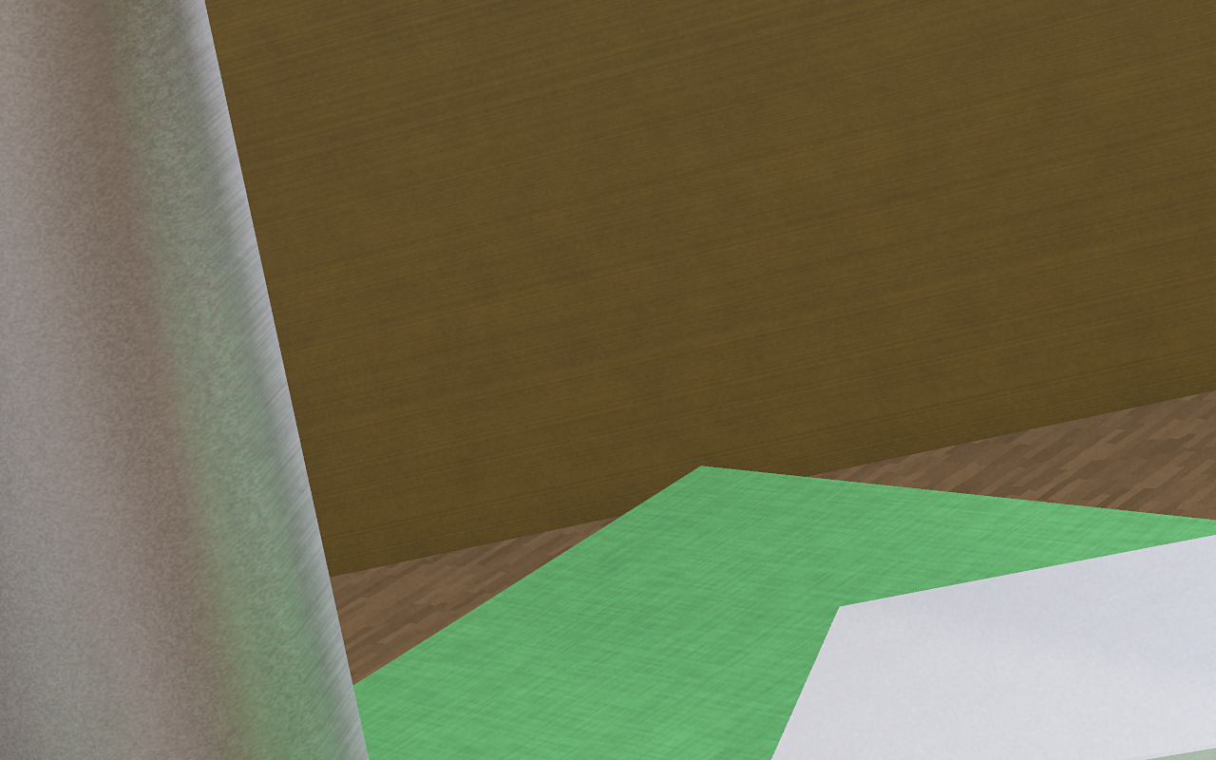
real distance point (812, 574) to point (70, 691) (m) ... 0.84
farther of point (812, 574) and point (339, 574) ... point (339, 574)
Distance (point (256, 648), point (864, 750)) (m) ... 0.45
straight-line distance point (583, 118) to point (246, 320) (m) ... 3.33
point (864, 750) camera range (m) ... 0.92
less depth (point (583, 118) vs point (246, 320)) ... point (246, 320)
